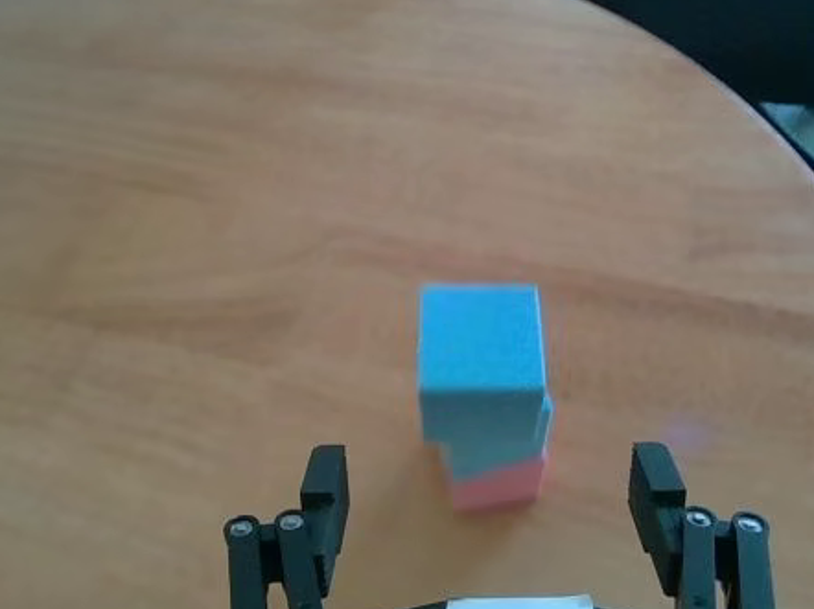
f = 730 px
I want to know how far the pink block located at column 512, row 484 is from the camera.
22.8 centimeters
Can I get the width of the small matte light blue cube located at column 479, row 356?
3.0 centimeters
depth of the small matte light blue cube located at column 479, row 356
17.3 centimeters
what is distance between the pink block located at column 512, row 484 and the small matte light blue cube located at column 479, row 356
7.4 centimeters
